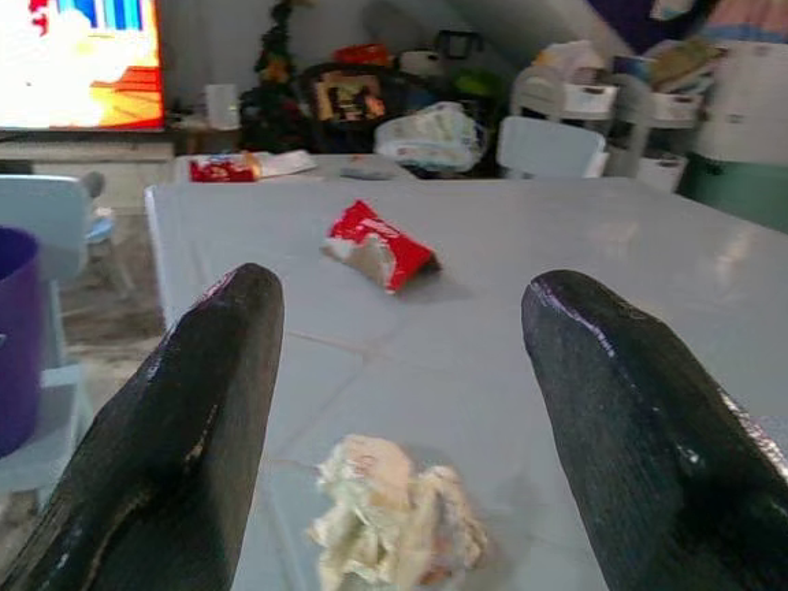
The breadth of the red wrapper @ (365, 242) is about 4.6 cm.
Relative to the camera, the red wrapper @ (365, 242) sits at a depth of 47.7 cm.
